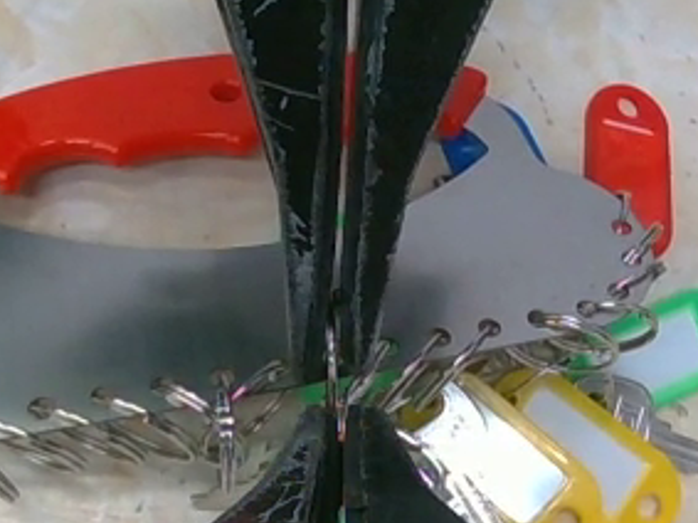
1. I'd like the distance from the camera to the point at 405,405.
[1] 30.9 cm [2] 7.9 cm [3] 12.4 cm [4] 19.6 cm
4
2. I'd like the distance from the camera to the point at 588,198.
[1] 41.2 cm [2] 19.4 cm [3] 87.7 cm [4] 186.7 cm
2
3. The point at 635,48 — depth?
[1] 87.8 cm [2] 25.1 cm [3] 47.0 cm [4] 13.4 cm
2
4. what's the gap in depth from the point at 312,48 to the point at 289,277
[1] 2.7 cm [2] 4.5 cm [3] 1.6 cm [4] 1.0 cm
1
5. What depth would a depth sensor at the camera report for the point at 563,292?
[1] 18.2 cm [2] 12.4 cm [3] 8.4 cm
1
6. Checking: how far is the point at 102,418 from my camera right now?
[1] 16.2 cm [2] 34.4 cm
1
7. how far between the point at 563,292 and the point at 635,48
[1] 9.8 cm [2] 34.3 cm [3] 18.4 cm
1
